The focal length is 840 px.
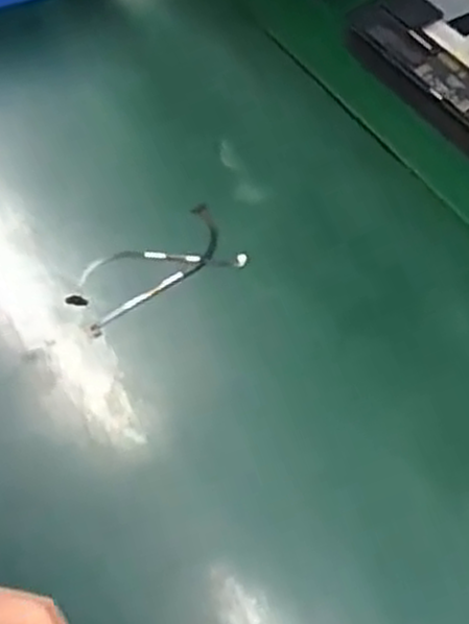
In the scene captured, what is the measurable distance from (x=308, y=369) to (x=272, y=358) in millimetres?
20

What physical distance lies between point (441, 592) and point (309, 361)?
5.22 inches

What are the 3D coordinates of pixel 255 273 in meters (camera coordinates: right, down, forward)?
(0.011, -0.020, 0.421)

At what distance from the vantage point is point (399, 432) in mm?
444

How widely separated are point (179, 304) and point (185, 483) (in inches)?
3.89

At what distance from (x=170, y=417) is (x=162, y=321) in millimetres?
54

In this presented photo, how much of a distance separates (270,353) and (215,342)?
2.9cm

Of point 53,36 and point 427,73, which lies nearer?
point 427,73

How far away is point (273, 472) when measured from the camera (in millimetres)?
455

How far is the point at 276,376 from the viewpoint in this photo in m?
0.45

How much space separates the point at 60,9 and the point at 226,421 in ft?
0.90

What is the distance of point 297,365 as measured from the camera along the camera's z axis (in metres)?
0.44

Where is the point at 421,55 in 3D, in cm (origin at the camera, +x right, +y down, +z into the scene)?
(10.2, -13.9, 43.9)

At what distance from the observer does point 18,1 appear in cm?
51.0

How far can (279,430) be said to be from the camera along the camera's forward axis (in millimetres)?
452

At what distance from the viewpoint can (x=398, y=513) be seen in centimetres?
44.6

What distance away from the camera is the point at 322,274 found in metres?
0.42

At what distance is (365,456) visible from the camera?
0.45m

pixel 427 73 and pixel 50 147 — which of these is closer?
pixel 427 73

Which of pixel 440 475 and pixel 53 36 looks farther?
pixel 53 36

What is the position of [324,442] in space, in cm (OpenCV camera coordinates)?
(4.8, 6.8, 45.0)
